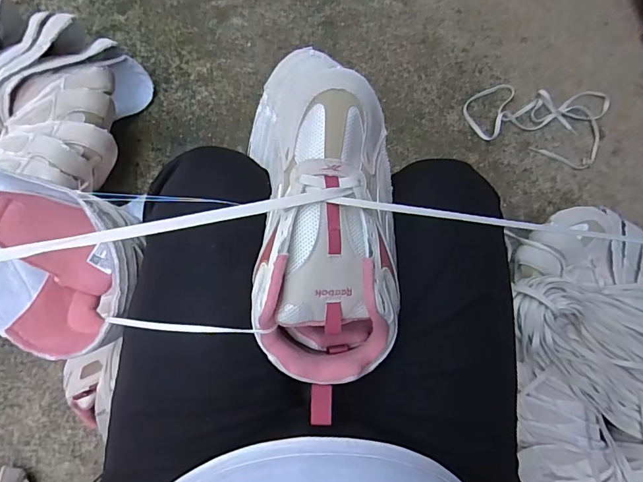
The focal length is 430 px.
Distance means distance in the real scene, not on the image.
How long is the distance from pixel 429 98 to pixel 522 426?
60.1cm

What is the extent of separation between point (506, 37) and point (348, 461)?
2.883ft

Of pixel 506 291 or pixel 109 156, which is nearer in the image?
pixel 506 291

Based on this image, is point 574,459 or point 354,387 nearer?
point 354,387

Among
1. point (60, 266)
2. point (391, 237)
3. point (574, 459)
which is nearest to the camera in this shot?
point (391, 237)

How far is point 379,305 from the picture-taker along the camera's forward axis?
0.31 metres

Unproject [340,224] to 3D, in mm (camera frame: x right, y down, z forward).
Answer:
(14, -12, 325)

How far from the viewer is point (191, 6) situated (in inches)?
34.15

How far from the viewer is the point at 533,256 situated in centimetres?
67.2

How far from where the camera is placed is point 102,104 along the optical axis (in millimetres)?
681

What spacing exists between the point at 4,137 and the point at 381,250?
688 mm

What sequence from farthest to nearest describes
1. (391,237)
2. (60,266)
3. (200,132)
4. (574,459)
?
1. (200,132)
2. (574,459)
3. (60,266)
4. (391,237)

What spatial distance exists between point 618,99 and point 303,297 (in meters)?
0.88

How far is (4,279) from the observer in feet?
1.32

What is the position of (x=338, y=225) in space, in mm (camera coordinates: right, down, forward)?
(13, -11, 323)

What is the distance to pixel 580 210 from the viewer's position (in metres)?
0.70

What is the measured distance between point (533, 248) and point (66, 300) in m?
0.63

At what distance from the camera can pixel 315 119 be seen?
0.33 m

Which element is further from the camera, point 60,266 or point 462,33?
point 462,33

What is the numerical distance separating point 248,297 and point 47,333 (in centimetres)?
22.0

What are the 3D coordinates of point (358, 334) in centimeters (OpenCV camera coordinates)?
(3.2, 8.1, 37.6)

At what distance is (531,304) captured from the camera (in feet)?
2.03

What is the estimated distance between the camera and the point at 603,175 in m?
0.83
